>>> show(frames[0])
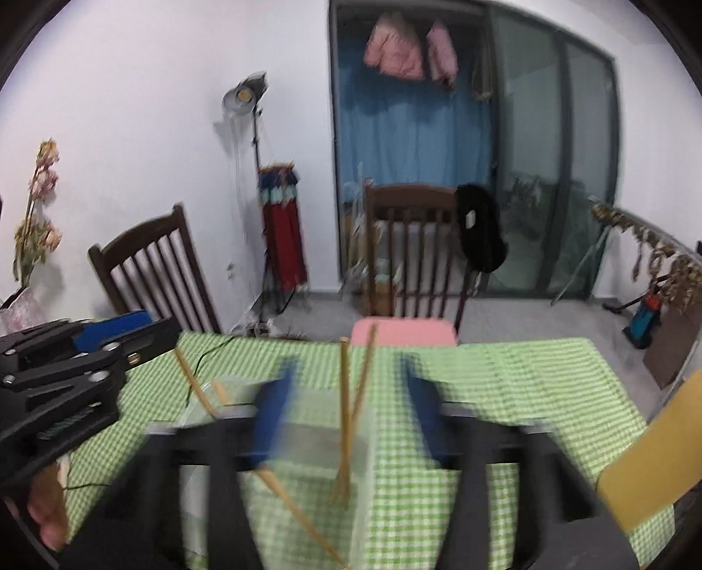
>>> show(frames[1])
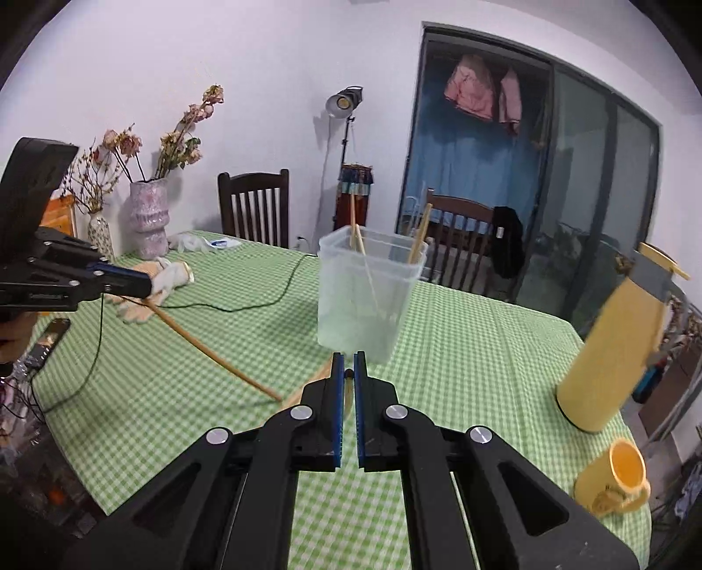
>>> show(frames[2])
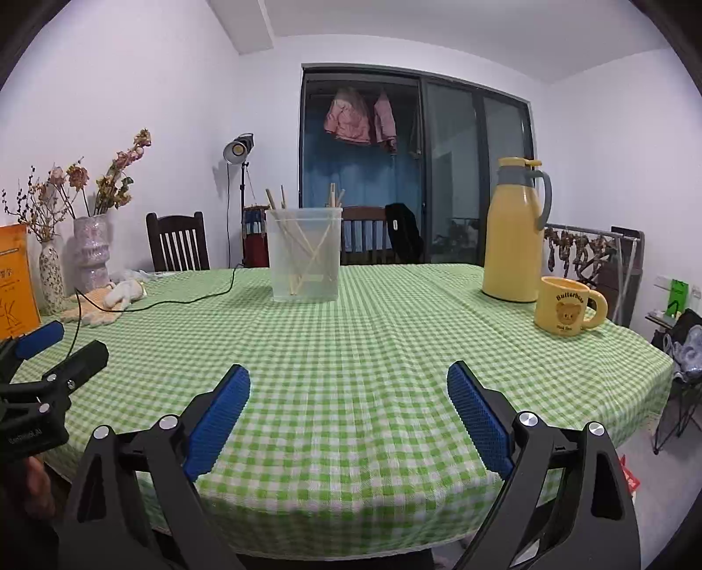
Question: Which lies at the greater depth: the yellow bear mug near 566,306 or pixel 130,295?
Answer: Pixel 130,295

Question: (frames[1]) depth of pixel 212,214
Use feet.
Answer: 3.3 feet

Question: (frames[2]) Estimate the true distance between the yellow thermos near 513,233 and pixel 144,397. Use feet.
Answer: 2.1 feet

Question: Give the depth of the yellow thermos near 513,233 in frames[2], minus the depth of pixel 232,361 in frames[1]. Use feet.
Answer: 0.3 feet

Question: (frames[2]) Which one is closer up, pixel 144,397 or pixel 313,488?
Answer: Pixel 313,488

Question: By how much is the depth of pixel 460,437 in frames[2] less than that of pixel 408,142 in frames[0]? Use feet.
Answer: 7.6 feet

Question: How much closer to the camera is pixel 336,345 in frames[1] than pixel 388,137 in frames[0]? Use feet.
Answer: 6.7 feet

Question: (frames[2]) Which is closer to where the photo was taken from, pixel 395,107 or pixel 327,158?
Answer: Pixel 395,107

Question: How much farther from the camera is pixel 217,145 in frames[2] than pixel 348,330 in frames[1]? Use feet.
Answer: 4.0 feet

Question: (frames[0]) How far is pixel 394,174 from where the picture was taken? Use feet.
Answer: 8.8 feet

